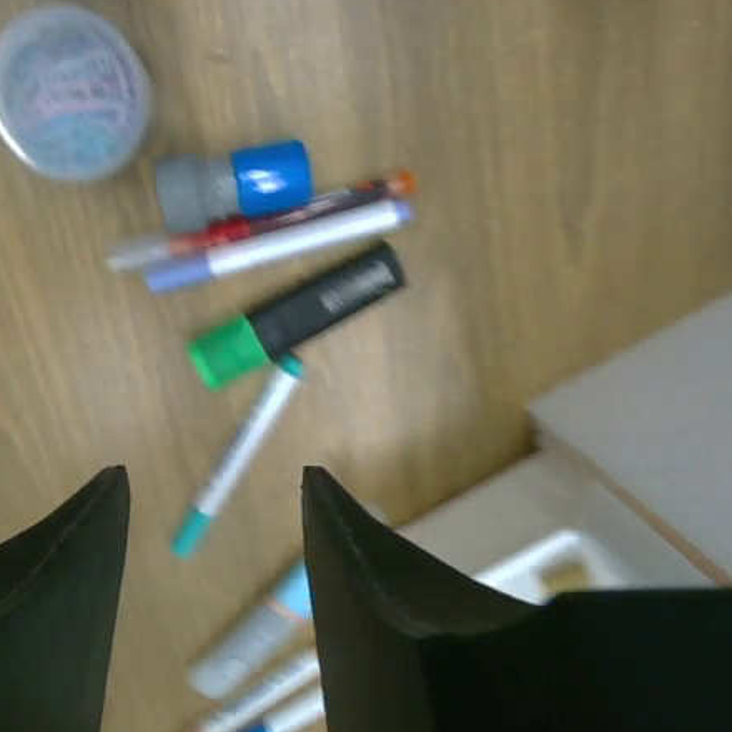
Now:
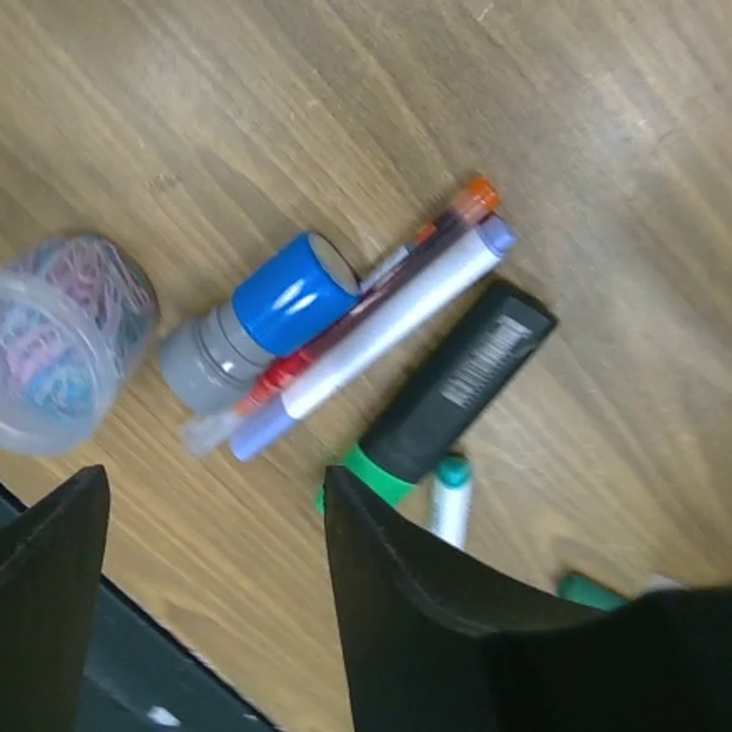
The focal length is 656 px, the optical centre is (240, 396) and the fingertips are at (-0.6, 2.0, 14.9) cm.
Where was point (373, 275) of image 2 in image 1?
[320, 194]
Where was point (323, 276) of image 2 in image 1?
[304, 174]
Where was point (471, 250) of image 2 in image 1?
[385, 209]
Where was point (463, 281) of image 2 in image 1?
[362, 231]
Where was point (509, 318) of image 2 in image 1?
[384, 264]
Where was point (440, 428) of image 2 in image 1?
[310, 319]
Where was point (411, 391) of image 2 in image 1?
[300, 289]
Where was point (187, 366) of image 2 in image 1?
[179, 183]
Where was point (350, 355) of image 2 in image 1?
[271, 245]
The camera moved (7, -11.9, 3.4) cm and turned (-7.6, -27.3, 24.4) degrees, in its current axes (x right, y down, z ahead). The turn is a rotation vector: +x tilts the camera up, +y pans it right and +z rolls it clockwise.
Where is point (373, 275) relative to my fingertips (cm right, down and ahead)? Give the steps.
Match in image 1: (320, 194)
Lens distortion: small
Corrected for the turn = (320, 194) rotated by (7.6, 27.3, -24.4) degrees = (547, -41)
Disparity in y = -41 − 275 = -316 px
Pixels from centre = -41 − 396 = -437 px
Depth = (focal length × move down − pixels from centre × move ahead) ÷ disparity = (656 × (-11.9) − (-437) × 3.4) ÷ (-316) = (-7806.4 − (-1485.8)) ÷ (-316) = -6320.6 ÷ (-316) = 20.0 cm
Right of the camera = (x − centre x) × depth ÷ focal length = (373 − 240) × 20.0 ÷ 656 = 4.1 cm
Down from the camera = (y − centre y) × depth ÷ focal length = (275 − 396) × 20.0 ÷ 656 = -3.7 cm
From the fingertips = (right, down, depth) − fingertips = (4.1, -3.7, 20.0) − (-0.6, 2.0, 14.9) = (4.7, -5.7, 5.1) cm
Is that point where the fingertips would close? no
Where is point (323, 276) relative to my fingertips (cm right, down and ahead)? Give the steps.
Match in image 1: (304, 174)
Lens distortion: small
Corrected for the turn = (304, 174) rotated by (7.6, 27.3, -24.4) degrees = (518, -50)
Disparity in y = -50 − 276 = -326 px
Pixels from centre = -50 − 396 = -446 px
Depth = (focal length × move down − pixels from centre × move ahead) ÷ disparity = (656 × (-11.9) − (-446) × 3.4) ÷ (-326) = (-7806.4 − (-1516.4)) ÷ (-326) = -6290 ÷ (-326) = 19.3 cm
Right of the camera = (x − centre x) × depth ÷ focal length = (323 − 240) × 19.3 ÷ 656 = 2.4 cm
Down from the camera = (y − centre y) × depth ÷ focal length = (276 − 396) × 19.3 ÷ 656 = -3.5 cm
From the fingertips = (right, down, depth) − fingertips = (2.4, -3.5, 19.3) − (-0.6, 2.0, 14.9) = (3.0, -5.5, 4.4) cm
Is that point where the fingertips would close? no
